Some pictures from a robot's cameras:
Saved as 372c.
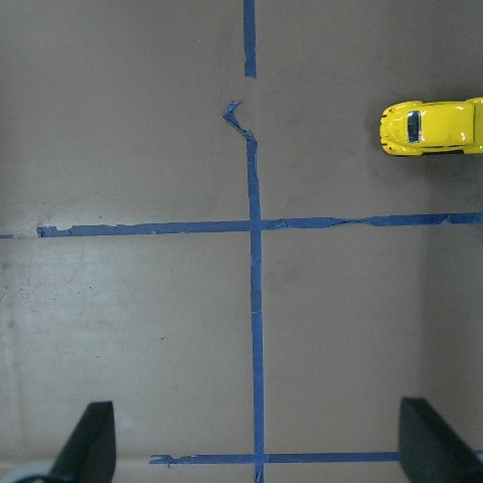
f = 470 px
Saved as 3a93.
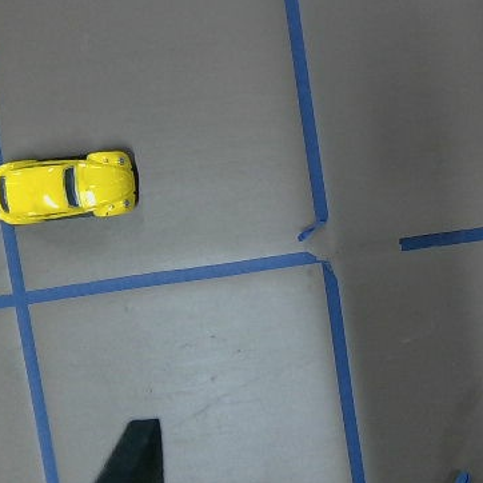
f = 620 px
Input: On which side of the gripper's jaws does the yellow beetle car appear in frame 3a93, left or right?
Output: left
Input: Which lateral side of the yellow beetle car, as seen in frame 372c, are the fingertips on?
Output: left
